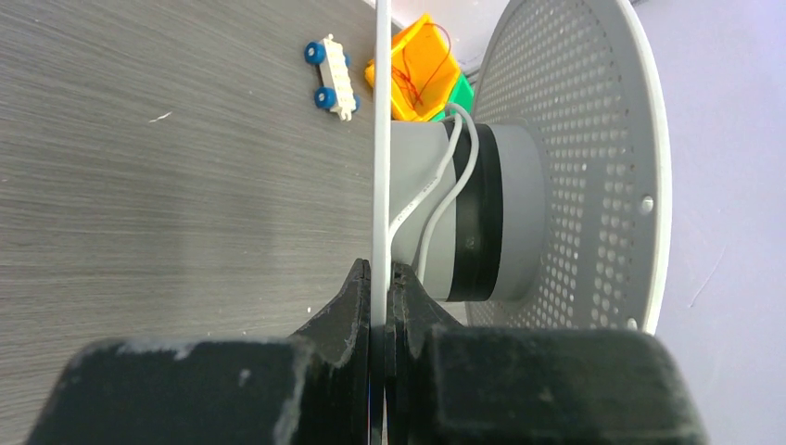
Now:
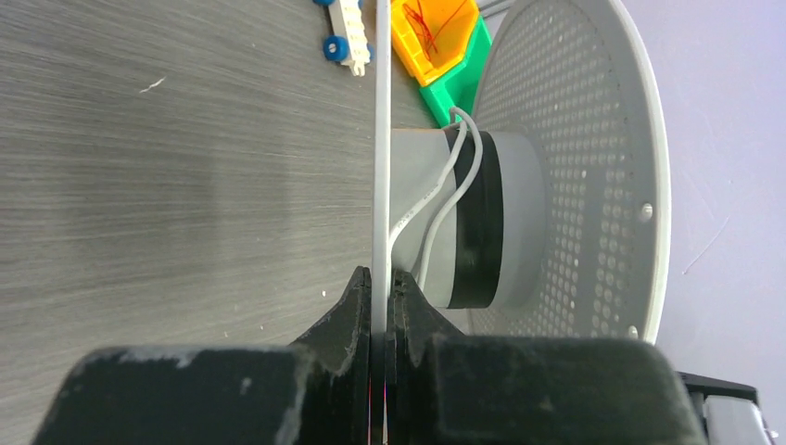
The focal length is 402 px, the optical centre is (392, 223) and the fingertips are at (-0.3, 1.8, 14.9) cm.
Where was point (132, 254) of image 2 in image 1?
[129, 251]
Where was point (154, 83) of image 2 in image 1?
[162, 116]
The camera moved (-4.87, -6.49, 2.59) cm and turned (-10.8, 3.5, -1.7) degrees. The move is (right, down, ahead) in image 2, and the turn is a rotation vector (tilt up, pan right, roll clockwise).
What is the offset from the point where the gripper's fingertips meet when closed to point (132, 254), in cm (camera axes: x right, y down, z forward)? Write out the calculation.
In image 1: (129, 251)
Lens distortion: small
Without the rotation = (129, 251) rotated by (10.8, -3.5, 1.7) degrees = (91, 166)
Parallax in y = 166 - 254 = -88 px
Pixels from centre = 166 - 223 = -57 px
Depth = (focal length · move down - pixels from centre · move ahead) / parallax = (402 · (-6.49) - (-57) · 2.59) / (-88) = (-2608.98 - (-147.63)) / (-88) = -2461.35 / (-88) = 28.0 cm
Right of the camera ≈ -18.3 cm
Down from the camera ≈ 2.2 cm
Offset = (right, down, depth) - fingertips = (-18.3, 2.2, 28.0) - (-0.3, 1.8, 14.9) = (-18.0, 0.4, 13.1) cm
Would closing now pinch that exact spot? no
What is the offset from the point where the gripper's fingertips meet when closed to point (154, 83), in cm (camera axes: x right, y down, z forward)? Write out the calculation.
In image 1: (162, 116)
Lens distortion: small
Without the rotation = (162, 116) rotated by (10.8, -3.5, 1.7) degrees = (114, 15)
Parallax in y = 15 - 83 = -68 px
Pixels from centre = 15 - 223 = -208 px
Depth = (focal length · move down - pixels from centre · move ahead) / parallax = (402 · (-6.49) - (-208) · 2.59) / (-68) = (-2608.98 - (-538.72)) / (-68) = -2070.26 / (-68) = 30.4 cm
Right of the camera ≈ -18.3 cm
Down from the camera ≈ -10.7 cm
Offset = (right, down, depth) - fingertips = (-18.3, -10.7, 30.4) - (-0.3, 1.8, 14.9) = (-18.0, -12.5, 15.5) cm
Would closing now pinch that exact spot? no
